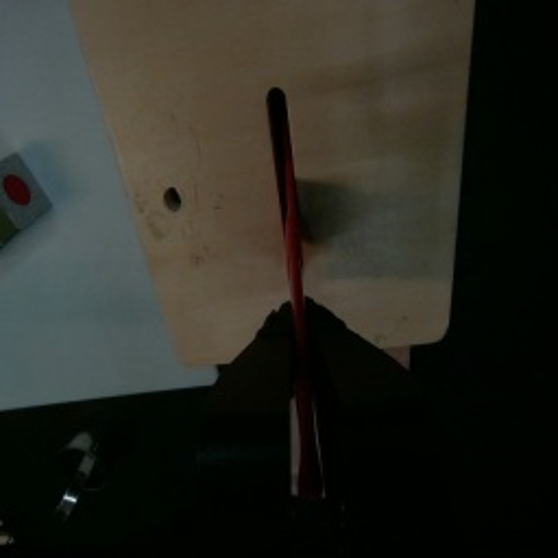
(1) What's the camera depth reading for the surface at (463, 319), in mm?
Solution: 300 millimetres.
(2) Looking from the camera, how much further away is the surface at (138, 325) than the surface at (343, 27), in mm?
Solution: 204 millimetres.
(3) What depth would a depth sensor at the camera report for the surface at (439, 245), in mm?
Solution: 161 millimetres.
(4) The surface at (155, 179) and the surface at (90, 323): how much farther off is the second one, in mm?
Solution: 176 millimetres.
